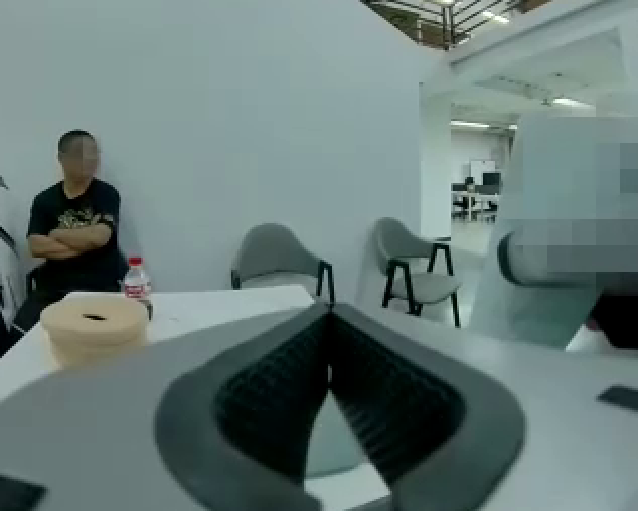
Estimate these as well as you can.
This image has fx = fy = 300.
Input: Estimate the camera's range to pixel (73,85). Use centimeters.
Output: 118.1 cm.
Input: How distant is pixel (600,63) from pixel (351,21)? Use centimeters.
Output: 373.5 cm.
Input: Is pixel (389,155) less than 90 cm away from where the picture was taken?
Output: No.
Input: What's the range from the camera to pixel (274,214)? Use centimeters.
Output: 173.8 cm.
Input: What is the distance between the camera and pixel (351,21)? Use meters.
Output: 1.544 m.
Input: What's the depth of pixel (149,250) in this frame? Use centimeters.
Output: 156.9 cm.
